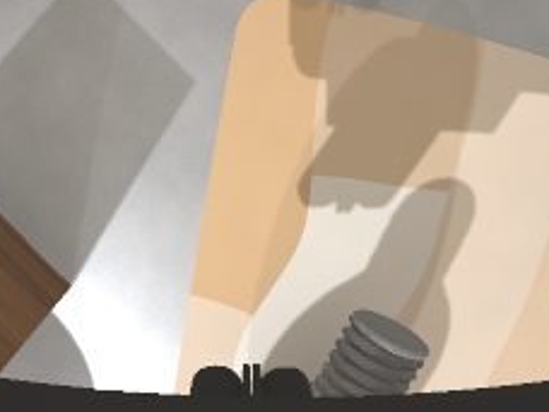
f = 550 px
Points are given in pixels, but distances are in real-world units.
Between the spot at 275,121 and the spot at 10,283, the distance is 0.091 m.
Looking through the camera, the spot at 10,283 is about 0.140 m away.
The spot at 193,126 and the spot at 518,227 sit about 0.114 m from each other.
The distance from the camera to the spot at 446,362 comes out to 0.184 m.
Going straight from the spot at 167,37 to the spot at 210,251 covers 0.067 m.
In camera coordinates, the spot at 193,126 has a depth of 0.162 m.
